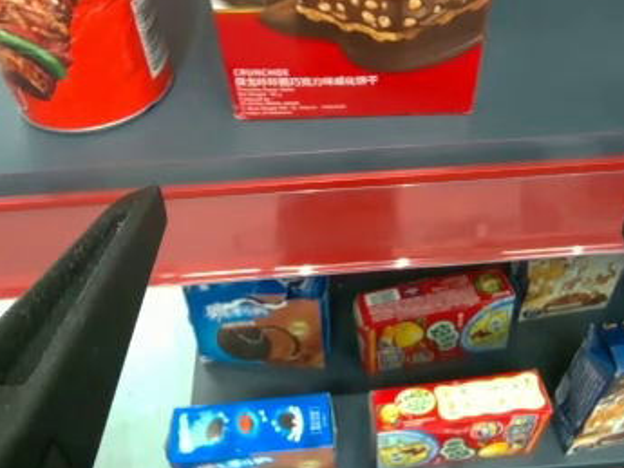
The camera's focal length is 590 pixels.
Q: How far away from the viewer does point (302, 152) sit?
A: approximately 23.4 cm
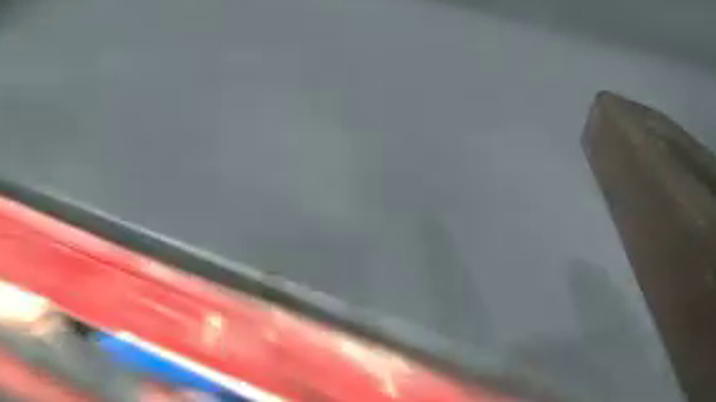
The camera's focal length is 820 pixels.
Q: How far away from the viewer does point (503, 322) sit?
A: approximately 28.3 cm
